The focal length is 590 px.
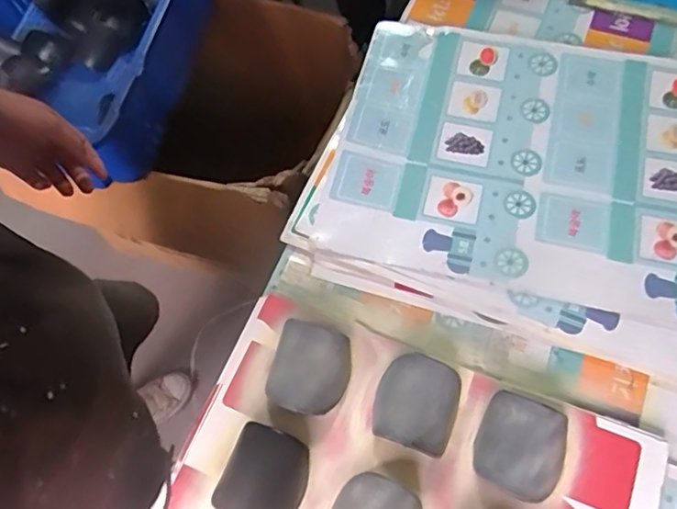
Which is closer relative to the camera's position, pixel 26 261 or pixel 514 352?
pixel 26 261

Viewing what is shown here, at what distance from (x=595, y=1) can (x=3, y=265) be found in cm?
90.4

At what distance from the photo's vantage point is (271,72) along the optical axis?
51.14 inches

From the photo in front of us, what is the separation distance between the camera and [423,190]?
767mm

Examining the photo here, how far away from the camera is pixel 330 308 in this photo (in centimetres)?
70.1

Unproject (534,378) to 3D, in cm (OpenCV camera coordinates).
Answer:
(21.8, 13.8, 65.2)

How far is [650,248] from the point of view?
2.359ft

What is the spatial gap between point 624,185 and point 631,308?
17.2cm

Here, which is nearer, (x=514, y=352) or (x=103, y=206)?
(x=514, y=352)

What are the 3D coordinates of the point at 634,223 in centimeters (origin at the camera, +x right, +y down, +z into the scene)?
(37.1, -3.9, 73.5)

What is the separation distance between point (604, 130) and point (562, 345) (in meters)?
0.312

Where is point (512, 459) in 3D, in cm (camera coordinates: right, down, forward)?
(16.8, 19.8, 56.5)

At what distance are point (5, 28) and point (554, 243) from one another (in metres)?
1.161

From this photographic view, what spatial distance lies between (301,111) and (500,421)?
0.875 meters

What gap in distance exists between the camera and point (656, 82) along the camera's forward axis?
0.828 m

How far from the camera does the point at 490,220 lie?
0.741m

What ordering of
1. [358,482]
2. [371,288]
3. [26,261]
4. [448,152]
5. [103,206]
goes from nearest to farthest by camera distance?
[26,261] < [358,482] < [371,288] < [448,152] < [103,206]

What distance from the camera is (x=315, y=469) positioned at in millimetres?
611

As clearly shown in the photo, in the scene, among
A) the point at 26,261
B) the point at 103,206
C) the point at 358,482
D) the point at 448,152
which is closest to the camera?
the point at 26,261

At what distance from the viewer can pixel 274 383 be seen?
0.629 meters

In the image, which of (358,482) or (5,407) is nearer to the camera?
(5,407)

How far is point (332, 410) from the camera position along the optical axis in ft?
2.089

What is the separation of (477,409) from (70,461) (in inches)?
15.71
